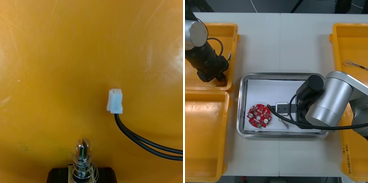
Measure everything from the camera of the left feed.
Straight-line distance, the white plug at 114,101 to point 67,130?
Close to 0.028m.

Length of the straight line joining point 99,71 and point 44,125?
0.035m

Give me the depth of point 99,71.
Point 99,71 sits about 0.067m away.

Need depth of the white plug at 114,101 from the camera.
The depth is 0.068m.

